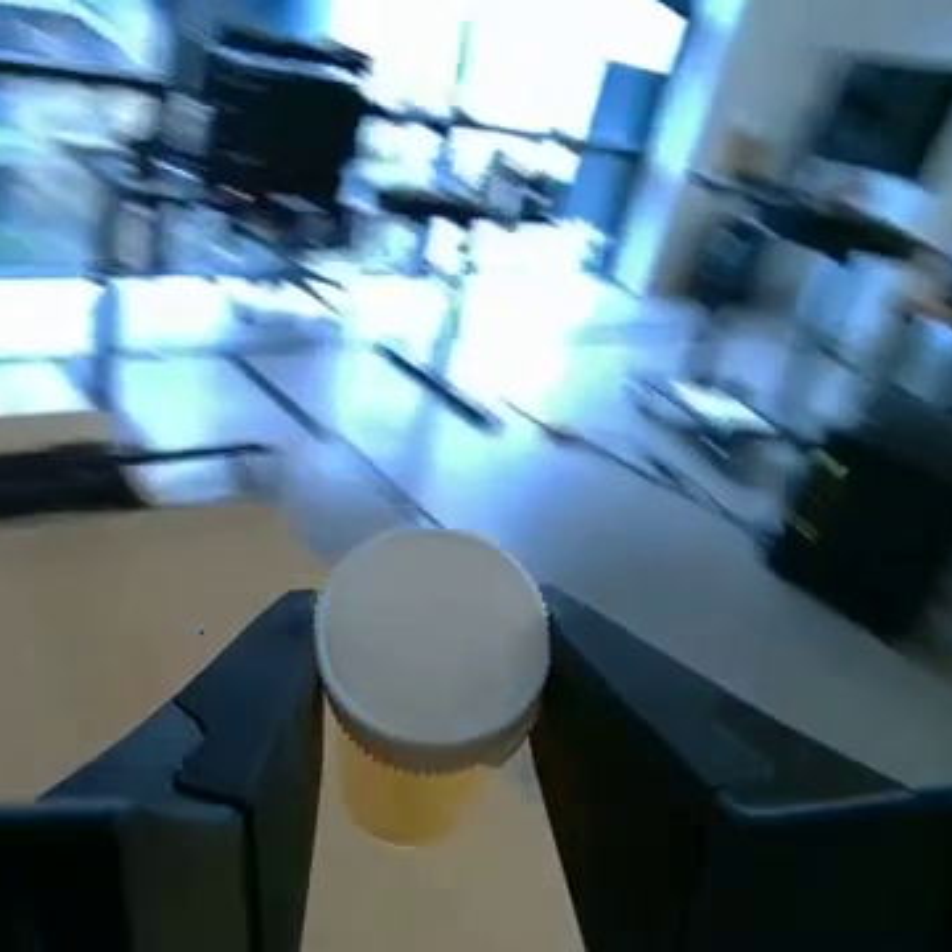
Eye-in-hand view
What's the z-distance of the white cap located at (427, 612) from the camera?
[A] 6 cm [B] 9 cm
Answer: [B] 9 cm
Could you tell me whether the white cap located at (427, 612) would fit into a gap 4.6 cm wide?
[A] Yes [B] No
Answer: [A] Yes
